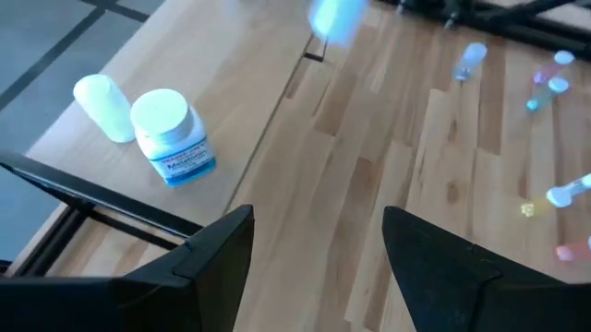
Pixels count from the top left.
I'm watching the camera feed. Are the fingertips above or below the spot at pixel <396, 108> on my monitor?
The fingertips appear below the spot at pixel <396, 108> in the picture.
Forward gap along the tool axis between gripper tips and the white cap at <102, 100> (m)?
About 0.152 m.
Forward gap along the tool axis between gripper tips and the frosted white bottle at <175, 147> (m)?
About 0.118 m.
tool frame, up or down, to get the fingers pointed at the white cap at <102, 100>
It's up.
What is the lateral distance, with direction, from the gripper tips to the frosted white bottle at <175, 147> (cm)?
It's 10.1 cm to the left.
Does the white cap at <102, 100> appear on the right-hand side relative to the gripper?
no
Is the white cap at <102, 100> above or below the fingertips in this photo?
In the photo, the white cap at <102, 100> is above the fingertips.
